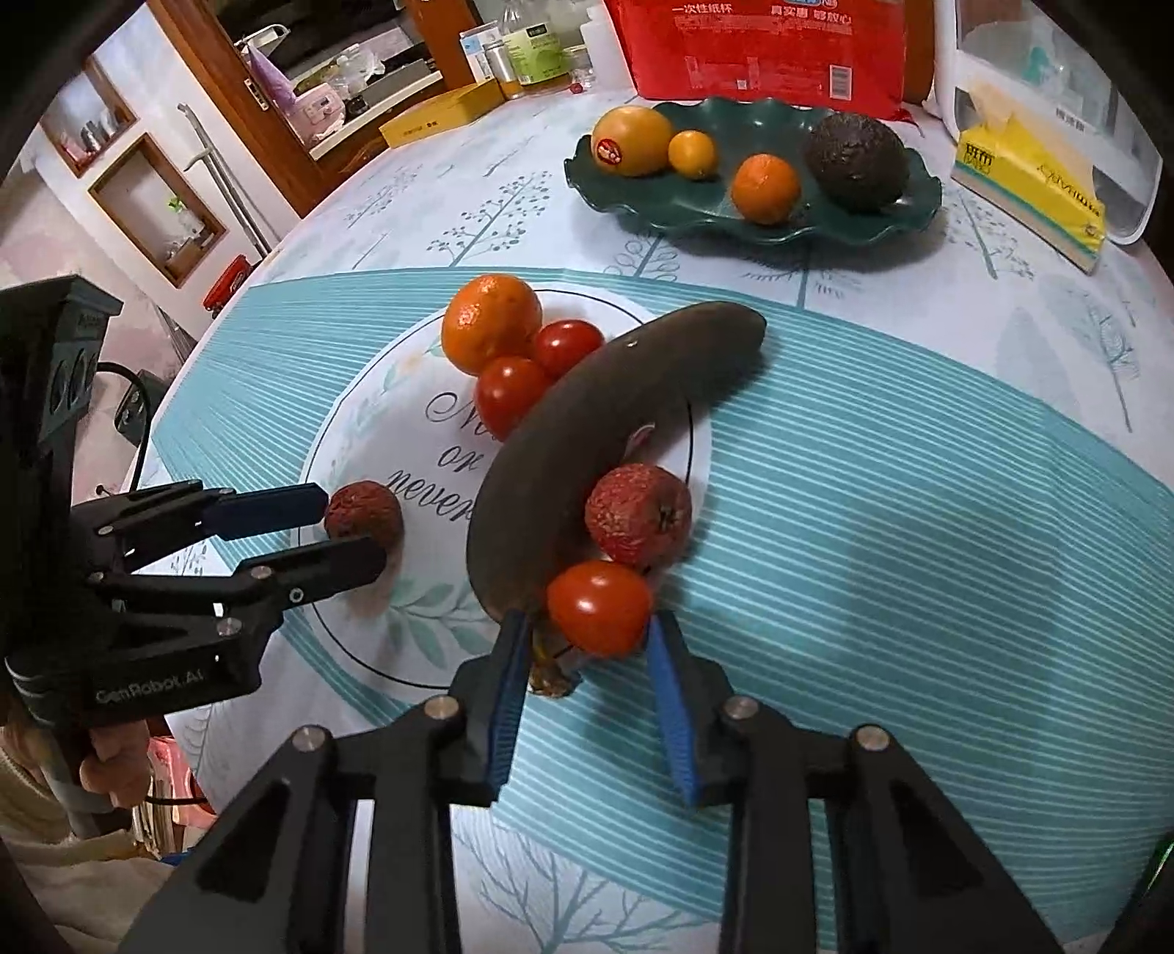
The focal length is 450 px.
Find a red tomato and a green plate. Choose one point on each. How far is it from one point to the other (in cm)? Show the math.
Red tomato: at (601, 604), depth ≈ 11.4 cm
Green plate: at (670, 203), depth ≈ 21.3 cm
Offset in the image plane ≈ 20.4 cm
Depth offset = 21.3 - 11.4 = 9.9 cm
Total distance = √(offset in the image plane² + depth offset²) = √(20.4² + 9.9²) = 22.7 cm
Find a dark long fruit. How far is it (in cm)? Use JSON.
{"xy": [527, 531], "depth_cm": 12.8}
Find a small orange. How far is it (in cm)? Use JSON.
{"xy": [495, 316], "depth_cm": 15.7}
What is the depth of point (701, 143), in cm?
19.5
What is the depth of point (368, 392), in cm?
21.6
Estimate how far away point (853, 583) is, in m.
0.121
